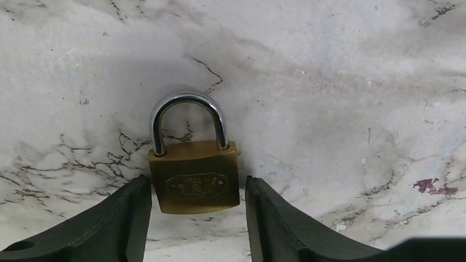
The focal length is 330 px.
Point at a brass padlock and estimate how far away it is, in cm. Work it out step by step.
Position in the image: (194, 174)
Endpoints: (148, 154), (236, 150)
Size in the image = √((236 − 148)² + (154 − 150)²) = 88 px
Physical size ≈ 3.7 cm
Depth = focal length × physical size / size in the image = 330 × 3.7 / 88 = 13.9 cm
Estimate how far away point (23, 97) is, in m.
0.126
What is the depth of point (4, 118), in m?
0.130
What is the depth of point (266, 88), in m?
0.129
